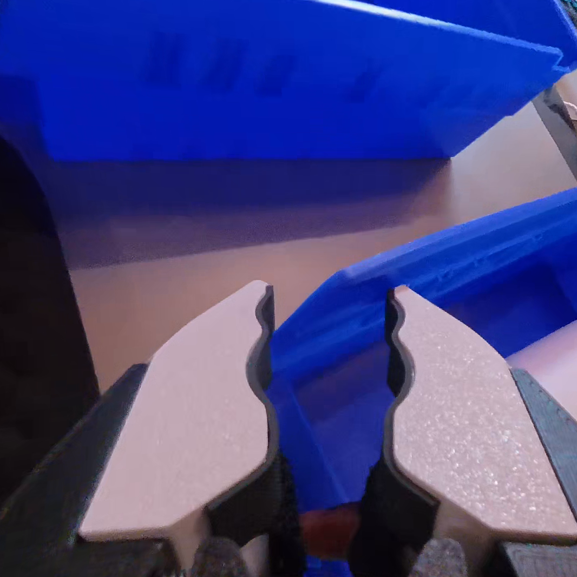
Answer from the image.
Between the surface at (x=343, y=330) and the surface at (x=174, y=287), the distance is 0.083 metres.
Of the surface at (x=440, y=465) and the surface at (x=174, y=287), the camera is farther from the surface at (x=174, y=287).
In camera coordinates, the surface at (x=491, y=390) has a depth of 0.083 metres.
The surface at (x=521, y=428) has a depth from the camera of 0.074 metres.
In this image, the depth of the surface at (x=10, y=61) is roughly 0.149 metres.
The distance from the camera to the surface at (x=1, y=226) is 0.167 metres.
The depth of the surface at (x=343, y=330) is 0.159 metres.
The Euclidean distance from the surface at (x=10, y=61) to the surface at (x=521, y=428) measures 0.175 metres.
